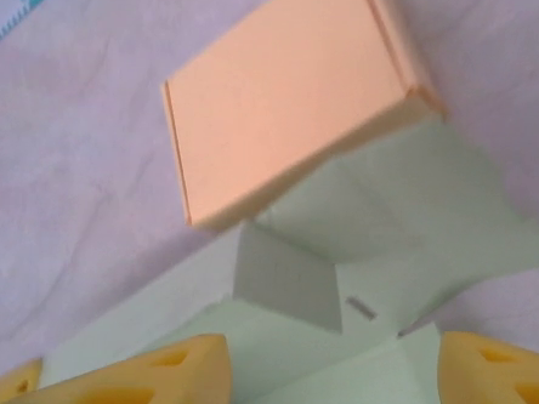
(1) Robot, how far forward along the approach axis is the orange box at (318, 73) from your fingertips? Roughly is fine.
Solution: About 17 centimetres
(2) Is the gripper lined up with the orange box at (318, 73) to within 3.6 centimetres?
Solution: Yes
